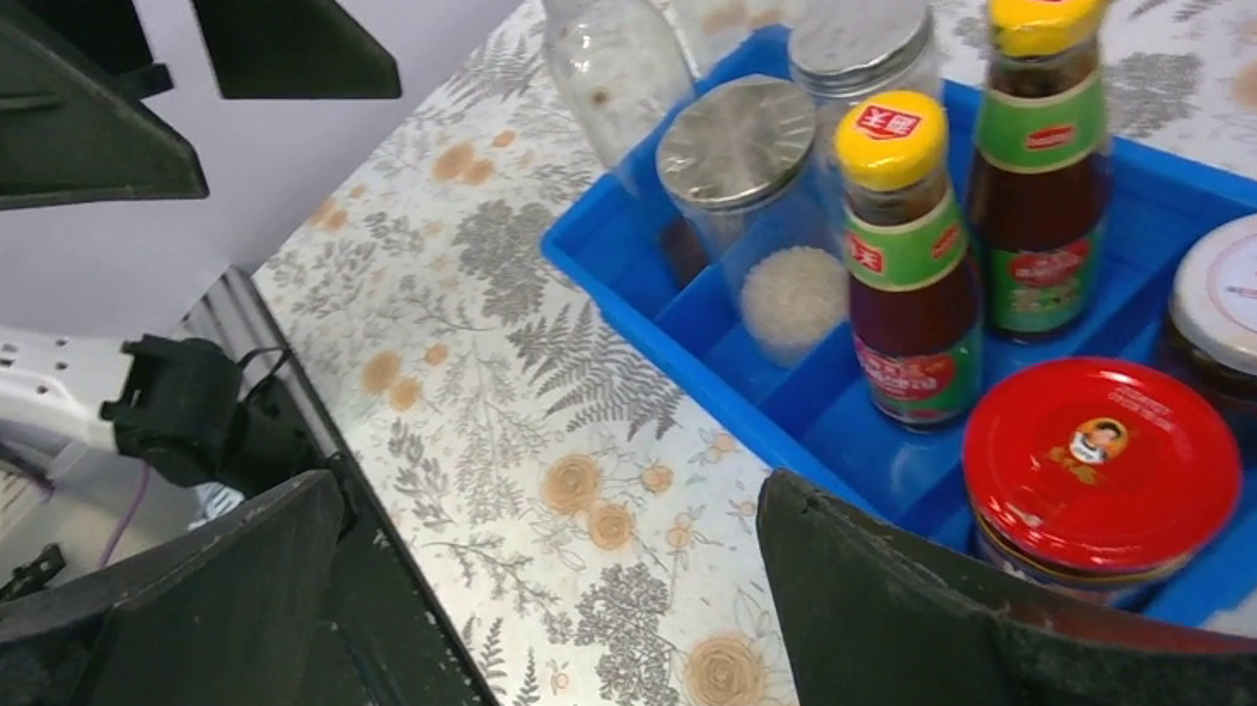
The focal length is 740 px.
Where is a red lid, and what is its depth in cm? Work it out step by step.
Location: (1102, 456)
Endpoints: (1102, 358), (1102, 570)
Size in the image = 570 − 358 = 212 px
Real size ≈ 6.4 cm
Distance from the camera = focal length × real size / size in the image = 740 × 6.4 / 212 = 22.3 cm
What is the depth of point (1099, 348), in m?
0.32
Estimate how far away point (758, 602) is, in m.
0.38
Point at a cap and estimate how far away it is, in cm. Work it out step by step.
Location: (891, 140)
Endpoints: (891, 92), (891, 190)
Size in the image = 190 − 92 = 98 px
Real size ≈ 3.2 cm
Distance from the camera = focal length × real size / size in the image = 740 × 3.2 / 98 = 24.2 cm
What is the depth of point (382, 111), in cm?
79.3
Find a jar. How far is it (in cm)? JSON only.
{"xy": [735, 145], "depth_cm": 30.8}
